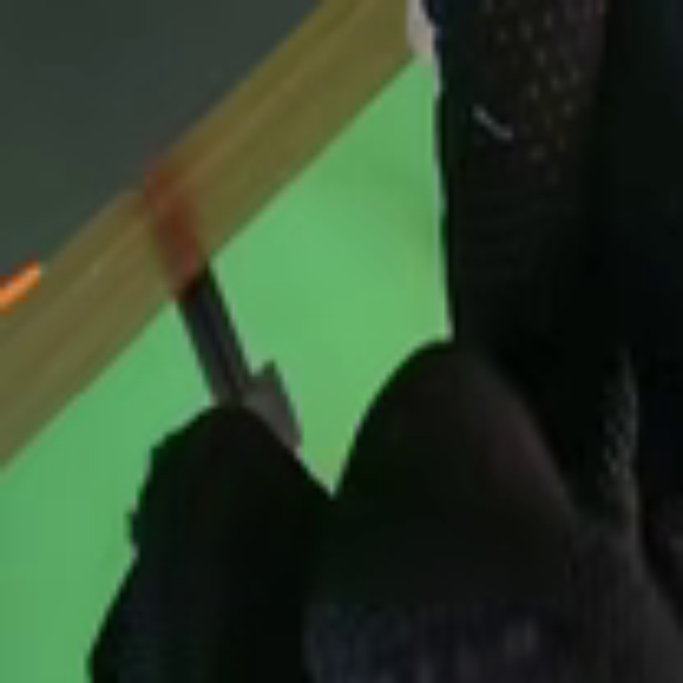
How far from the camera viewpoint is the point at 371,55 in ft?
1.224

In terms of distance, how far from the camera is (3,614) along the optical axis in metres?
1.144

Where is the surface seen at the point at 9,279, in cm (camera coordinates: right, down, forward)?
(-10.6, -1.0, 26.5)

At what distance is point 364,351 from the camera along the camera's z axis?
1186mm

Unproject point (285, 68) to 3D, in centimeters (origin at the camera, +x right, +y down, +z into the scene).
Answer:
(-2.0, -5.9, 30.9)

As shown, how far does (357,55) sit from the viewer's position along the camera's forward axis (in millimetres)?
360

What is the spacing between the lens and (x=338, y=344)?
3.860ft

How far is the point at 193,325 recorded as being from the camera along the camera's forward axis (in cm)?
41.3

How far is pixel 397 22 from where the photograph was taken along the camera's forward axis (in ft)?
1.209

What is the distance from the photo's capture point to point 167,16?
8.98 inches

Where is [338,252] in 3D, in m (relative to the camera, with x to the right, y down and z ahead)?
(0.000, -0.075, 1.192)

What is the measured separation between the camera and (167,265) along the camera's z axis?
14.51 inches
